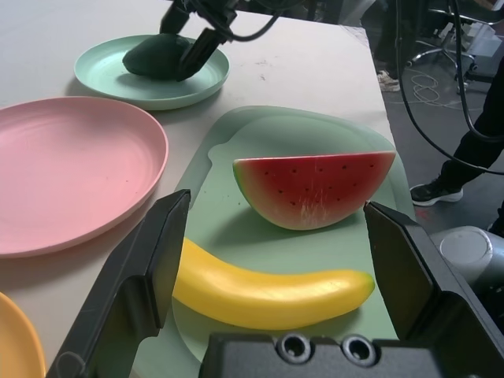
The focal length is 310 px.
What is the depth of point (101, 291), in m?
0.07
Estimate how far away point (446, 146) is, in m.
1.66
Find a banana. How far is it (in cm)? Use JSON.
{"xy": [231, 294], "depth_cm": 17.3}
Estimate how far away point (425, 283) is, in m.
0.08
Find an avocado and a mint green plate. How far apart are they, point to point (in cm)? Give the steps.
Avocado: at (154, 59), depth ~ 37.3 cm
Mint green plate: at (100, 70), depth ~ 39.8 cm
Gap in the image plane ~ 7.8 cm
Depth gap = 39.8 - 37.3 = 2.5 cm
Total distance = sqrt(gap in the image plane**2 + depth gap**2) = sqrt(7.8**2 + 2.5**2) = 8.2 cm
